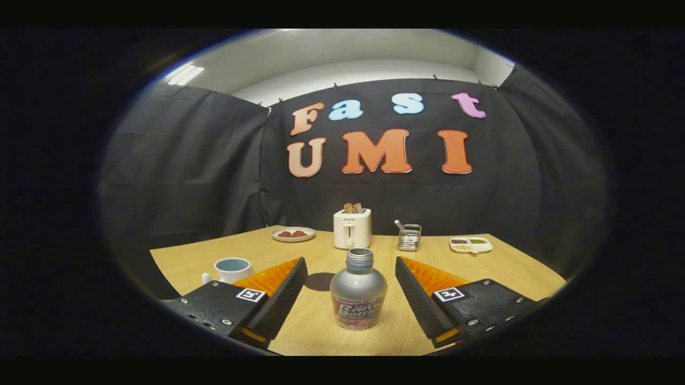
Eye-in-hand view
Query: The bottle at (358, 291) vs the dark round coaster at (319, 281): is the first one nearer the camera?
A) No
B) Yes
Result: B) Yes
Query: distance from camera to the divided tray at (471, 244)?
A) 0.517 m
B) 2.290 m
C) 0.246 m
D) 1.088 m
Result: A) 0.517 m
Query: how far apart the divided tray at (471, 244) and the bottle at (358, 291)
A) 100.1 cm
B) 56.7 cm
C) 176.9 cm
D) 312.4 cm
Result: B) 56.7 cm
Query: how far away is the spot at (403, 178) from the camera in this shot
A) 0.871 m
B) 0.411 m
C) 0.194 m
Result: A) 0.871 m
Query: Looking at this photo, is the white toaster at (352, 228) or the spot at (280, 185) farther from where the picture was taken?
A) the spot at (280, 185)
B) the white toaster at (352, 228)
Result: A) the spot at (280, 185)
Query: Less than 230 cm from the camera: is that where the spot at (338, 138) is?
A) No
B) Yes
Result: B) Yes
